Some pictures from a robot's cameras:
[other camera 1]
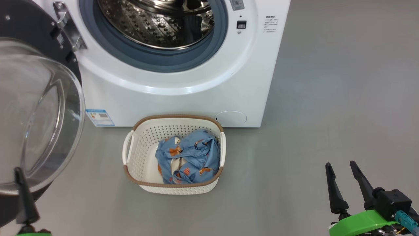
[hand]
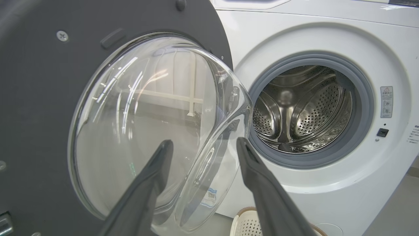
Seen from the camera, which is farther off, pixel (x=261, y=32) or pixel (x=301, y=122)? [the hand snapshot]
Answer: pixel (x=301, y=122)
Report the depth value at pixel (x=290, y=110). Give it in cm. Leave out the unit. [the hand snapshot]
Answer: 73.3
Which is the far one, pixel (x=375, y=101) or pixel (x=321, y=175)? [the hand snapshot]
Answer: pixel (x=321, y=175)
